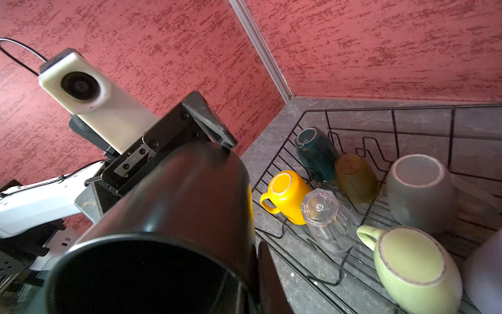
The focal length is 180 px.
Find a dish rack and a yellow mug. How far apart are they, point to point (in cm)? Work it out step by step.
Dish rack: at (340, 275), depth ≈ 32.3 cm
Yellow mug: at (288, 188), depth ≈ 35.5 cm
Offset across the image ≈ 17.0 cm
Depth offset = 35.5 − 32.3 = 3.2 cm
Distance = √(offset across the image² + depth offset²) = √(17.0² + 3.2²) = 17.3 cm
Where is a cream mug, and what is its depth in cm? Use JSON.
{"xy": [417, 270], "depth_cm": 18.5}
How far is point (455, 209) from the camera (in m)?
0.236
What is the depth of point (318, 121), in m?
0.619
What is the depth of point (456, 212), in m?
0.240
